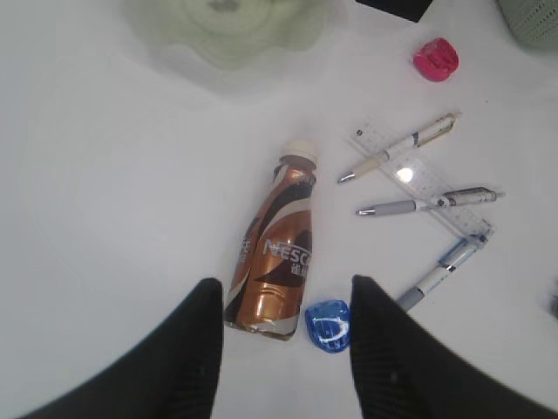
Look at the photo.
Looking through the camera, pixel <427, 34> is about 46cm away.
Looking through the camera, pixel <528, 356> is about 39cm away.
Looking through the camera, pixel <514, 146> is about 44cm away.
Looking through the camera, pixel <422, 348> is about 8cm away.
